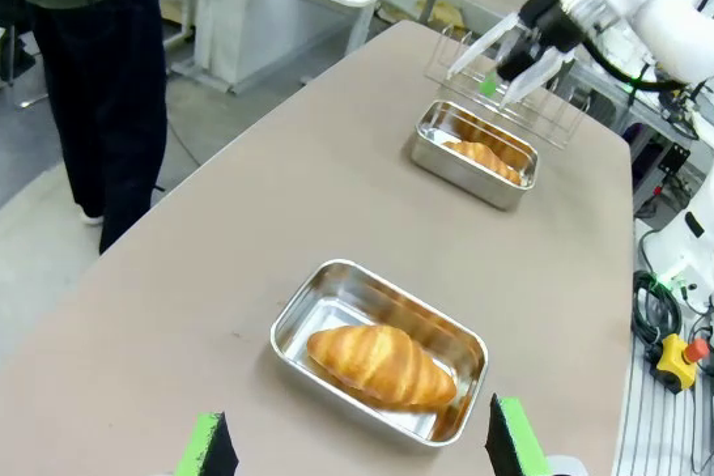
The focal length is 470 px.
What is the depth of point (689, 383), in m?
0.68
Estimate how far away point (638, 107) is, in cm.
156.0
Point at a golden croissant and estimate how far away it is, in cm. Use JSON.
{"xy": [373, 358], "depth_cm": 42.2}
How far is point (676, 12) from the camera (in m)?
0.40
